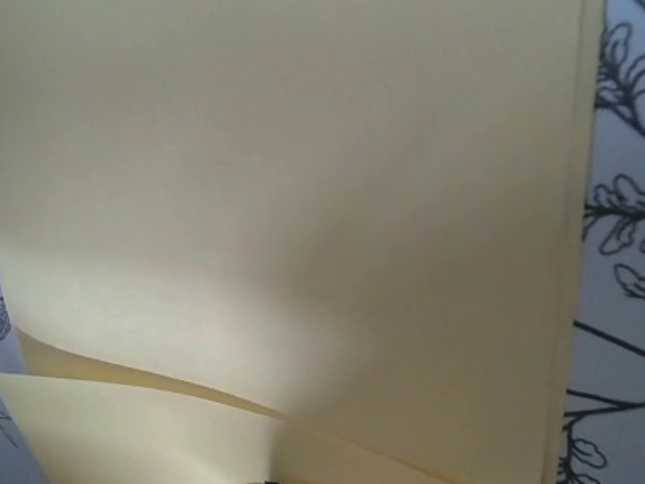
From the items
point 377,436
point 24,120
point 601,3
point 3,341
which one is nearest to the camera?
point 601,3

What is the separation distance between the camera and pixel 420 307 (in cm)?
7.1

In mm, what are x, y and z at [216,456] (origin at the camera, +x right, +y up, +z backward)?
(-17, -34, -96)

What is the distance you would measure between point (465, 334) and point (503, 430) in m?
0.01

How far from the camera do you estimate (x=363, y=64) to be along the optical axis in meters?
0.07

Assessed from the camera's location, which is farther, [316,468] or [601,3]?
[316,468]

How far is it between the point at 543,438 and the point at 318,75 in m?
0.05

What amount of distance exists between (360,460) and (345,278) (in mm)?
25

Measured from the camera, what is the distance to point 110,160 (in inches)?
3.67

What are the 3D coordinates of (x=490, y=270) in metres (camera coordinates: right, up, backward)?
(0.017, -0.003, -0.065)

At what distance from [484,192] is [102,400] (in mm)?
80

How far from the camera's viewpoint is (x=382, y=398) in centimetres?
7.7

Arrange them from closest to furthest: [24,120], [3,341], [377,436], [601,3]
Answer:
[601,3] < [377,436] < [24,120] < [3,341]

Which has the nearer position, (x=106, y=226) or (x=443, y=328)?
(x=443, y=328)

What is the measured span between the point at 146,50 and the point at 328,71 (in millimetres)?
29

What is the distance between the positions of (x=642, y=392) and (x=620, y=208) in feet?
0.06

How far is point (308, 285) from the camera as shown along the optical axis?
79 millimetres

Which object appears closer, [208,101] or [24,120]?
[208,101]

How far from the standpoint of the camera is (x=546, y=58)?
0.06m

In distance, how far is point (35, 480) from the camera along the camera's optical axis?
0.455 feet

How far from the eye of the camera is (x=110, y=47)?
8.7cm

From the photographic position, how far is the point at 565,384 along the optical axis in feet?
0.21

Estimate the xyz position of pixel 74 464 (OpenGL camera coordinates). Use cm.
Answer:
(-5.2, -4.6, -12.3)
